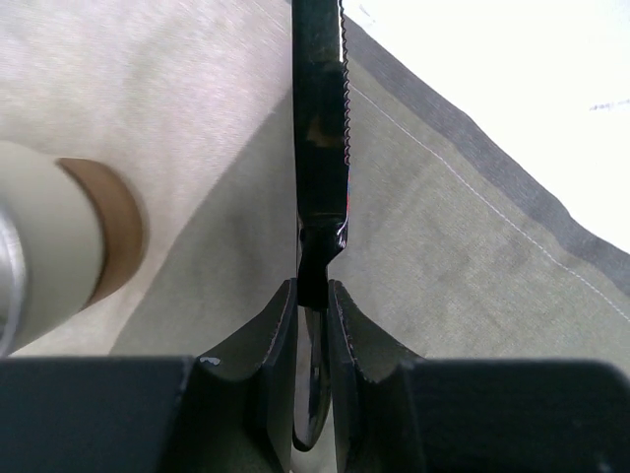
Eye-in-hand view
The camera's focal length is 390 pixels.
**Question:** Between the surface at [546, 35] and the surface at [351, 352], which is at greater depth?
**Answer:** the surface at [546, 35]

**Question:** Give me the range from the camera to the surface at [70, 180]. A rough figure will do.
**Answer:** about 5 inches

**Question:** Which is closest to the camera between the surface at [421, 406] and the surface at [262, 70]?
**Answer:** the surface at [421, 406]

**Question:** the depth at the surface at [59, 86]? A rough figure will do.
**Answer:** about 6 inches

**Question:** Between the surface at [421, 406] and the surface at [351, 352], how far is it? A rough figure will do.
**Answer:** about 2 inches

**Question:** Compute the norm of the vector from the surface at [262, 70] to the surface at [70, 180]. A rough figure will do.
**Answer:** about 3 inches

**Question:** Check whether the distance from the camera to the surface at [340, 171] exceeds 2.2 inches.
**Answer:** yes

